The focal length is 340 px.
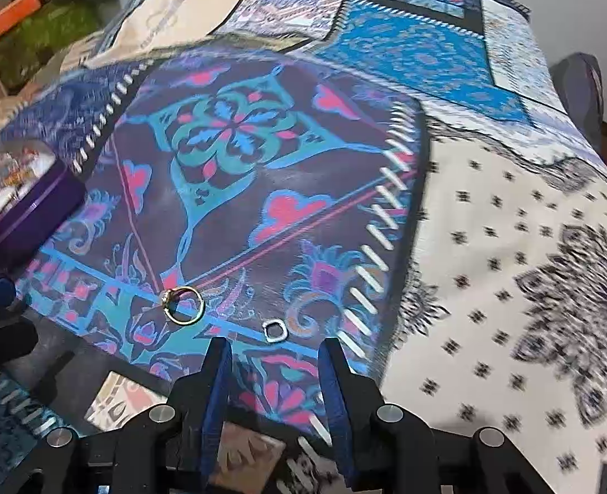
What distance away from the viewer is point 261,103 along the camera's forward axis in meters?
0.191

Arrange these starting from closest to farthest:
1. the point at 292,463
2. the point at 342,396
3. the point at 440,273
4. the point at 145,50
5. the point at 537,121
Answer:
the point at 342,396 < the point at 292,463 < the point at 440,273 < the point at 537,121 < the point at 145,50

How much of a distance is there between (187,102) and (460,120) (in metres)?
0.194

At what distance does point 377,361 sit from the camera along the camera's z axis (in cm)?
13.7

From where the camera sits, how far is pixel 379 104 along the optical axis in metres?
0.201

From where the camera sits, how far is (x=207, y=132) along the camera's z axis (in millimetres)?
177

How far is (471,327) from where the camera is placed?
0.434 feet

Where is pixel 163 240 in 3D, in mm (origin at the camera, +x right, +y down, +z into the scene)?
(-70, -4, 162)

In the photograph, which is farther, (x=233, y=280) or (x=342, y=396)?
(x=233, y=280)

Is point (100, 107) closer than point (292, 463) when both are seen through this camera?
No

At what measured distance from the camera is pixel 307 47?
1.036 ft

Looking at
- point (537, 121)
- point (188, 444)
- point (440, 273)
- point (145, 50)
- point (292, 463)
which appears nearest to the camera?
point (188, 444)

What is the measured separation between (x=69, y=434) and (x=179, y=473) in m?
0.029

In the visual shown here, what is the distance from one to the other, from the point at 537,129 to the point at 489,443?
354 mm

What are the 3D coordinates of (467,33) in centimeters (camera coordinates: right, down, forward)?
(26.0, -32.8, 40.7)

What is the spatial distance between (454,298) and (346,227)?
60 mm

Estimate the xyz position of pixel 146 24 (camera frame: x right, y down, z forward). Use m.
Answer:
(-0.241, -0.366, 0.425)

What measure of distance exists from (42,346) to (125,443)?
4.49 inches

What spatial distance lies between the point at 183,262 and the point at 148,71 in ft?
0.548

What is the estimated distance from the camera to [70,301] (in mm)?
145

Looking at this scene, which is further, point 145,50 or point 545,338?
point 145,50

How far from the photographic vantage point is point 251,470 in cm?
10.9

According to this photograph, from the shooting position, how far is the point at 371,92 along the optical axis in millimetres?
212
